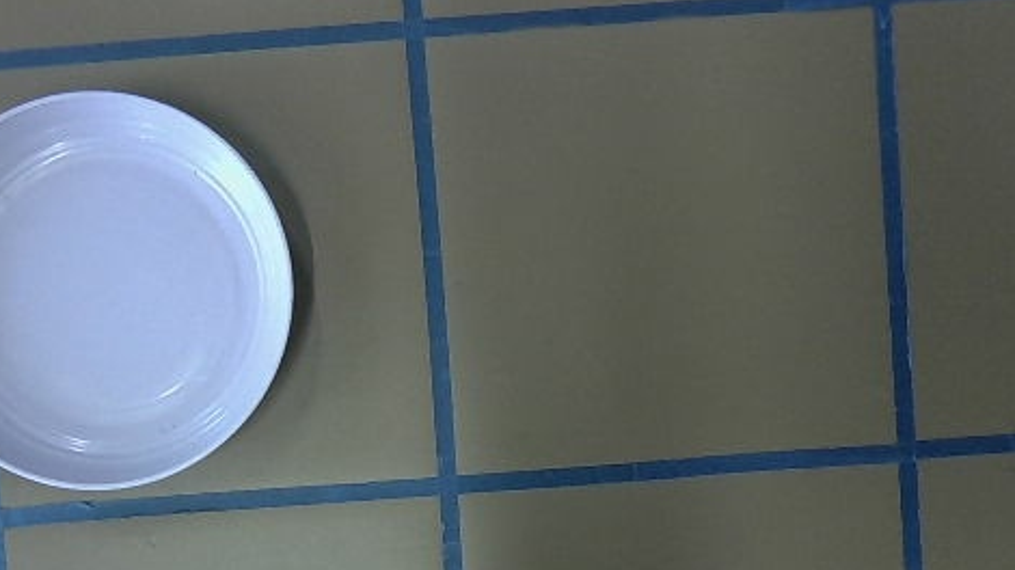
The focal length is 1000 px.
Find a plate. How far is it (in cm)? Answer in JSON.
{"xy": [96, 260], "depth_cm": 51.9}
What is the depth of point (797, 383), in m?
0.52
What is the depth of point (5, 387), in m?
0.52
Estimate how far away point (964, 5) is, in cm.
51.8
